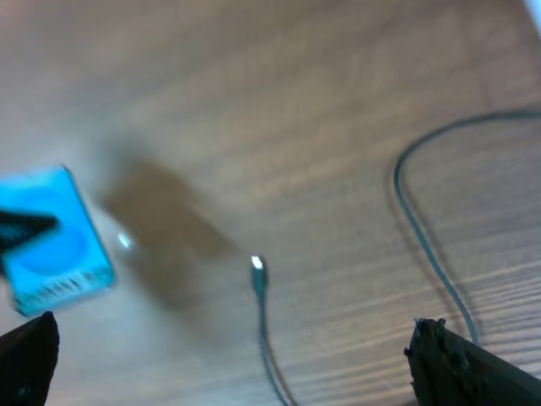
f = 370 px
- forward gripper travel left to the phone located at (x=52, y=239): 0.179 m
- the phone located at (x=52, y=239) left/right of gripper: Left
